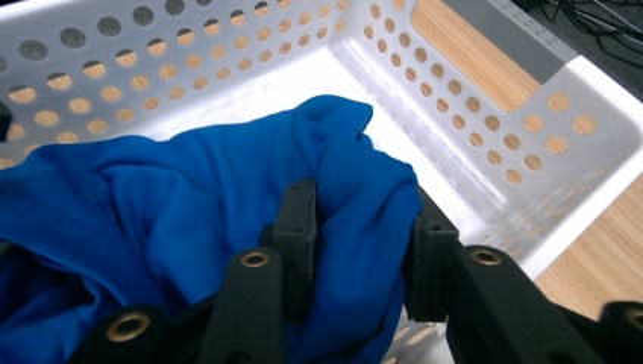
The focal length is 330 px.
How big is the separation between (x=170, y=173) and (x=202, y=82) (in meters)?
0.090

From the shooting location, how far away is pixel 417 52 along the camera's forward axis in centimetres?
19.1

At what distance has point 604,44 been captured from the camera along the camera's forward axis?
1328 millimetres

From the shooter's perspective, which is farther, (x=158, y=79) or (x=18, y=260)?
(x=158, y=79)

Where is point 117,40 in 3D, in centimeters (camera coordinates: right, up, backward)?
(-8.7, 6.1, -14.0)

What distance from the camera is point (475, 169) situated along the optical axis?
0.624ft

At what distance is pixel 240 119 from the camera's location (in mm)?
191

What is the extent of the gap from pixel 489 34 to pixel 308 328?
0.501 feet

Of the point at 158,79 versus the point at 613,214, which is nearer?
the point at 158,79

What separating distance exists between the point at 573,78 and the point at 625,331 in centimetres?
12.0

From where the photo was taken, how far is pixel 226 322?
0.052 metres

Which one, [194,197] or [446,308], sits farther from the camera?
[194,197]

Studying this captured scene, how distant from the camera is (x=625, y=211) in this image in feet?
0.641

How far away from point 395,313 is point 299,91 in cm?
15.7

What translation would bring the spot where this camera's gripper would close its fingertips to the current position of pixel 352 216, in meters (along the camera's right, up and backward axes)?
(-0.001, 0.000, 0.030)

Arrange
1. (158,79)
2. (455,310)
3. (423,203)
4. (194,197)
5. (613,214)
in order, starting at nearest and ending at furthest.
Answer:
(455,310) → (423,203) → (194,197) → (158,79) → (613,214)

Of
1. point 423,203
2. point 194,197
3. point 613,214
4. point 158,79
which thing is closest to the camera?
point 423,203

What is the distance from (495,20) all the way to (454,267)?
0.434 ft

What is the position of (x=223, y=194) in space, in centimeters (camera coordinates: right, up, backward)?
(-3.5, -0.4, -11.8)

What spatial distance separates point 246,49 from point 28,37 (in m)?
0.095

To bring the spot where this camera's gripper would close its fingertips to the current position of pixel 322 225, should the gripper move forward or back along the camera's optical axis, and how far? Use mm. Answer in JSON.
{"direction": "back", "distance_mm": 25}

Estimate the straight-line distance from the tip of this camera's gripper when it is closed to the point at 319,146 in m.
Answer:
0.024

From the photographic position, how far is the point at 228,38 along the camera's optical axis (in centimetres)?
17.2

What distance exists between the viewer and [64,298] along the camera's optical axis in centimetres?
9.7

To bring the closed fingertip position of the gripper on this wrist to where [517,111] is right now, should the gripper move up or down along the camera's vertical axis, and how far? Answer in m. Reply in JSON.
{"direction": "up", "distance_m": 0.043}

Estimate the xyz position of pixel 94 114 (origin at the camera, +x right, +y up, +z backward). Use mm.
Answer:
(-109, 33, -159)

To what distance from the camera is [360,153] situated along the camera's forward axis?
0.099 meters
